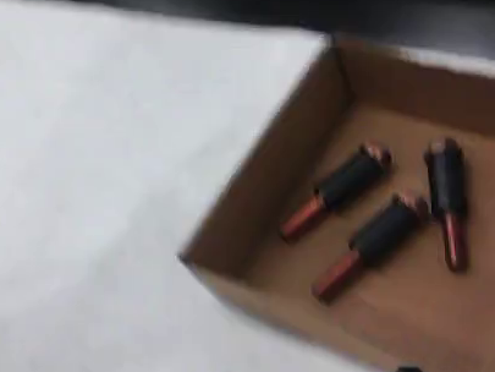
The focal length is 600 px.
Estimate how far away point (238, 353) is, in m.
0.362
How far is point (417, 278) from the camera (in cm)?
34.7
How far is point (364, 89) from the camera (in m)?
0.418
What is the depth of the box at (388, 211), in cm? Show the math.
Real size: about 18.2 cm
Opposite edges: (327, 348), (453, 68)
Apparent size = sqrt((453 - 327)^2 + (348 - 68)^2) = 307 px
Distance from the camera = focal length * real size / apparent size = 600 * 18.2 / 307 = 35.6 cm
